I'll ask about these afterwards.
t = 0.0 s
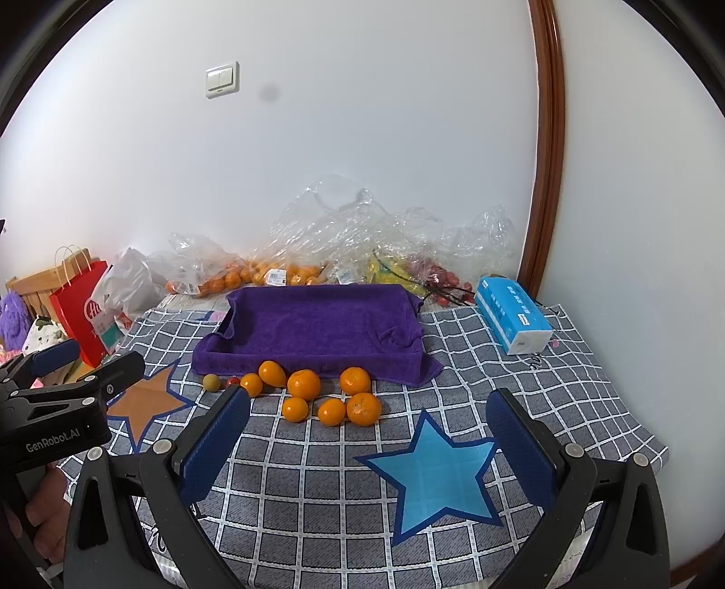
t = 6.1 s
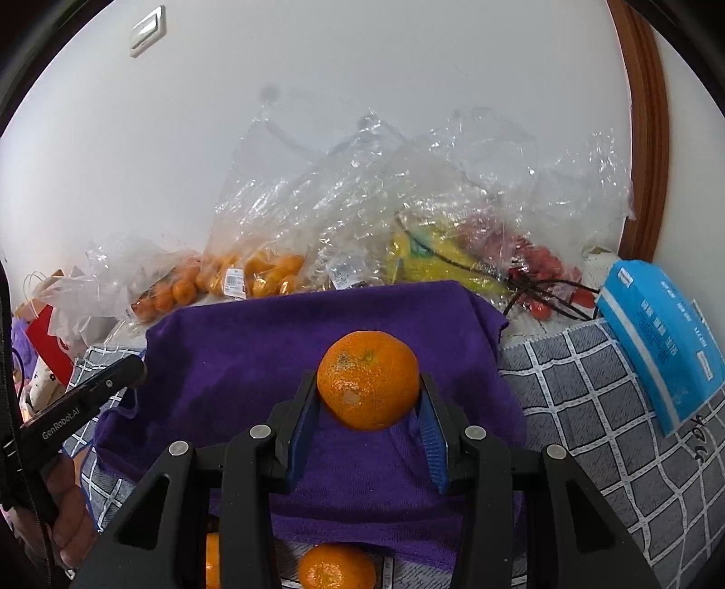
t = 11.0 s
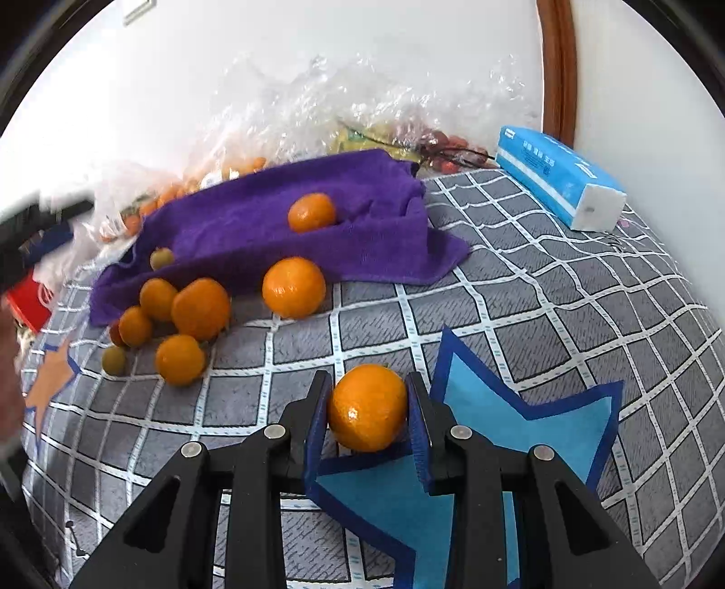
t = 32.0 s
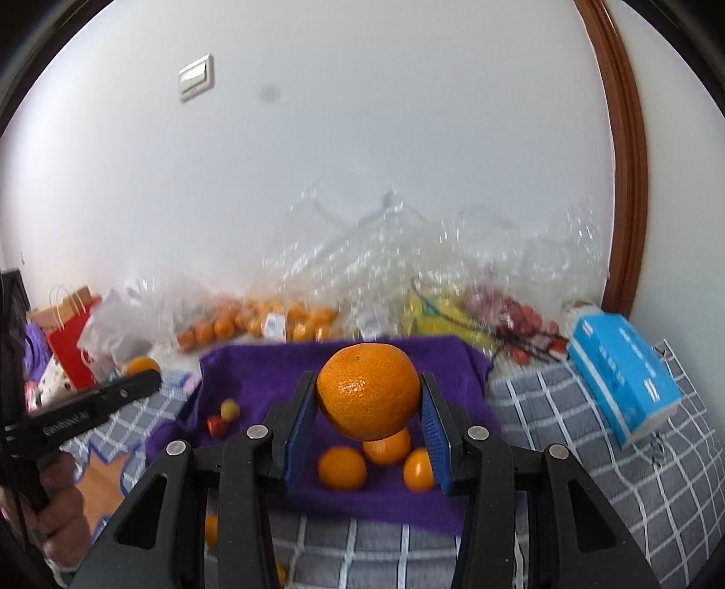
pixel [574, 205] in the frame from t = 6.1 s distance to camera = 25.5 centimetres
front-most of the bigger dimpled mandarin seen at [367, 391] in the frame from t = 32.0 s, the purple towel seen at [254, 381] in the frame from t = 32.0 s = the bigger dimpled mandarin
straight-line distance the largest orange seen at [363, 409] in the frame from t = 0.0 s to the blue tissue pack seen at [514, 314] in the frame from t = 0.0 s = 28.8 centimetres
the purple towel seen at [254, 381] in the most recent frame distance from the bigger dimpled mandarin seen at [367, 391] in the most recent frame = 29.7 centimetres
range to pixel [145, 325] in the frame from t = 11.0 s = 16.8 centimetres
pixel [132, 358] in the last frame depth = 47.7 centimetres
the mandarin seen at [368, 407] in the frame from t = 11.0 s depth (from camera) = 9.6 centimetres
